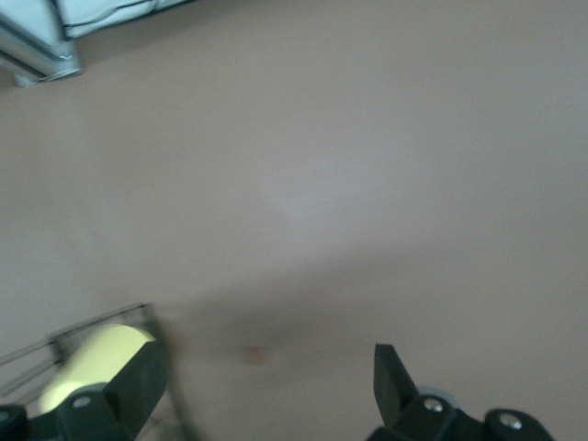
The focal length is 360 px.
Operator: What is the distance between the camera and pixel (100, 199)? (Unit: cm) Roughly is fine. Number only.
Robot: 46
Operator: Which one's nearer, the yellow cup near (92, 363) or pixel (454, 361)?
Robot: yellow cup near (92, 363)
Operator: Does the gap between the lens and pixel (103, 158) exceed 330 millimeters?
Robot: Yes.
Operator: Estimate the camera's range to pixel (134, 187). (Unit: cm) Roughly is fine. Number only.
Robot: 46
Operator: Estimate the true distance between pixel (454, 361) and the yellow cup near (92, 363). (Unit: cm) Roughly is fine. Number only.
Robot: 40
